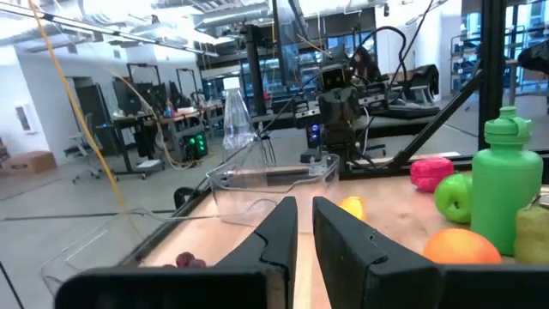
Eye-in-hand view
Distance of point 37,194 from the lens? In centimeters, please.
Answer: around 393.8 cm
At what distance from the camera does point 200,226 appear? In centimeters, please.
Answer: around 58.7 cm
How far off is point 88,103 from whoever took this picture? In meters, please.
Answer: around 4.042 m
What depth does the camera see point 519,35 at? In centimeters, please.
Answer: around 437.3 cm
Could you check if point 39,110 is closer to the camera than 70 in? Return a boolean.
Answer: false
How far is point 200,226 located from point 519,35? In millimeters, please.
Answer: around 5899 mm
